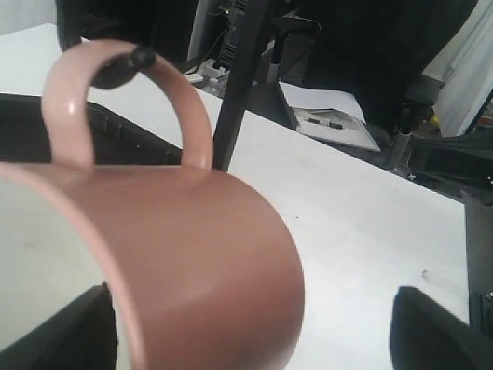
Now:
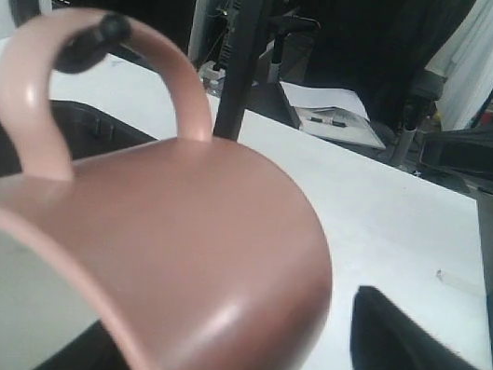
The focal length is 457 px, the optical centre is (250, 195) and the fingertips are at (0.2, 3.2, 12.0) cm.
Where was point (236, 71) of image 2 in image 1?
[237, 74]
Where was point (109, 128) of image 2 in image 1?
[117, 126]
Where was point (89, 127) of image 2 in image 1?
[98, 124]
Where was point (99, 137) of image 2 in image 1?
[107, 134]
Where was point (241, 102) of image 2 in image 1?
[241, 104]
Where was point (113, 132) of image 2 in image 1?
[121, 131]
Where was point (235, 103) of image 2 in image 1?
[235, 106]
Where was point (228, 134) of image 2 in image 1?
[228, 137]
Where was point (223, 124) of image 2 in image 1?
[223, 124]
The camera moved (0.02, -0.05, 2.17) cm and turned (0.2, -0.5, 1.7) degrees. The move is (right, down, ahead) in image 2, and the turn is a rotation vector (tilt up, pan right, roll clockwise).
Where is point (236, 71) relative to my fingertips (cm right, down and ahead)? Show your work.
In image 1: (237, 74)
Lens distortion: small
Corrected for the turn = (237, 74) rotated by (-0.2, 0.5, -1.7) degrees = (237, 76)
Disparity in y = 76 - 71 = 5 px, too small to triangulate
Depth by eye ~ 21.3 cm
Right of the camera = (x - centre x) * depth / focal length = (236 - 250) * 21.3 / 457 = -0.7 cm
Down from the camera = (y - centre y) * depth / focal length = (71 - 195) * 21.3 / 457 = -5.8 cm
From the fingertips = (right, down, depth) - fingertips = (-0.7, -5.8, 21.3) - (0.2, 3.2, 12.0) = (-0.9, -9.0, 9.3) cm
Between the fingers? no
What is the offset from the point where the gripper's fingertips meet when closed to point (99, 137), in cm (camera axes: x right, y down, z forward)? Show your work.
In image 1: (107, 134)
Lens distortion: small
Corrected for the turn = (107, 134) rotated by (-0.2, 0.5, -1.7) degrees = (110, 140)
Disparity in x = 110 - 99 = 11 px
Pixels from centre = 110 - 250 = -140 px
Depth = (focal length * move right - pixels from centre * move ahead) / disparity = (457 * 0.02 - (-140) * 2.17) / 11 = (9.14 - (-303.8)) / 11 = 312.94 / 11 = 28.4 cm
Right of the camera = (x - centre x) * depth / focal length = (99 - 250) * 28.4 / 457 = -9.4 cm
Down from the camera = (y - centre y) * depth / focal length = (137 - 195) * 28.4 / 457 = -3.6 cm
From the fingertips = (right, down, depth) - fingertips = (-9.4, -3.6, 28.4) - (0.2, 3.2, 12.0) = (-9.6, -6.8, 16.4) cm
Between the fingers? no
